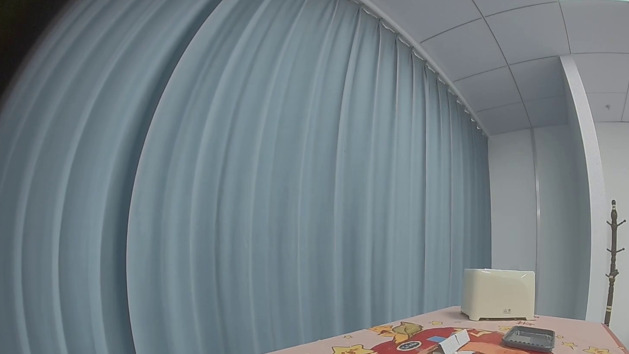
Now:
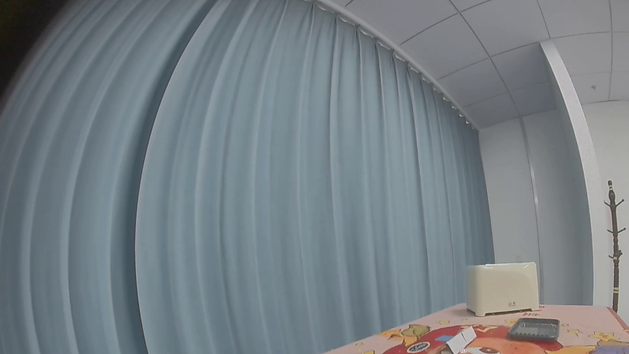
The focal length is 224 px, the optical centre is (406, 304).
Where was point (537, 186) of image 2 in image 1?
[541, 198]
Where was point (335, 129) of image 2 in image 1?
[345, 118]
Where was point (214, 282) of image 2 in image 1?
[206, 259]
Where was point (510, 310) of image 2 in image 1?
[504, 317]
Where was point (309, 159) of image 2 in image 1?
[316, 145]
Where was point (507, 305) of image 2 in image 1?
[502, 311]
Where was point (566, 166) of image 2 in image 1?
[572, 181]
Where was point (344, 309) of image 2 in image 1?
[336, 301]
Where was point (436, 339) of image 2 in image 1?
[428, 339]
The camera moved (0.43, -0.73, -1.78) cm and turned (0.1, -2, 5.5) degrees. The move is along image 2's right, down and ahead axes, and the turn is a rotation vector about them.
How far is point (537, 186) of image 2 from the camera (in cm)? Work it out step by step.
In image 1: (541, 198)
Lens distortion: too large to triangulate
Depth by eye ≈ 229.7 cm
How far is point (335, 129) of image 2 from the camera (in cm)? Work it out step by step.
In image 1: (345, 118)
Lens distortion: too large to triangulate
Depth by eye ≈ 98.3 cm
